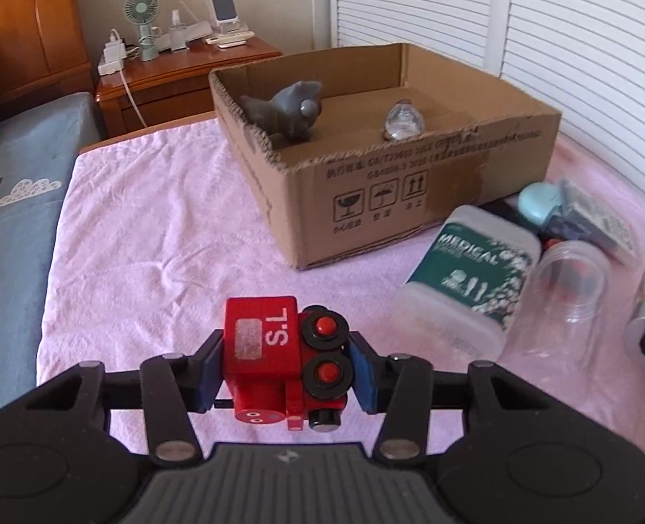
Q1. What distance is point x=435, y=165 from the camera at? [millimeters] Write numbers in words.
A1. Two hundred thirty-one millimetres.

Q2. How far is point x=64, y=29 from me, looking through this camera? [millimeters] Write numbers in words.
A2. Six hundred eighty-nine millimetres.

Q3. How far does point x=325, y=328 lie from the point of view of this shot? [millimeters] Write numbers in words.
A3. One hundred forty-one millimetres.

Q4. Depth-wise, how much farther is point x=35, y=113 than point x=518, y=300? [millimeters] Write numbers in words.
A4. Five hundred thirty-three millimetres.

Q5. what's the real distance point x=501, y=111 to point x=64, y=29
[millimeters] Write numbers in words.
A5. One thousand thirty millimetres.

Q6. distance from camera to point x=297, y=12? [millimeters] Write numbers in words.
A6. One thousand one hundred forty-three millimetres.

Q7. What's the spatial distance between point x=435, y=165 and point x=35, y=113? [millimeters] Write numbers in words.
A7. Nine hundred seventy-nine millimetres.

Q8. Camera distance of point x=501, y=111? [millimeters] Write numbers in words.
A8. Three hundred twenty-two millimetres.

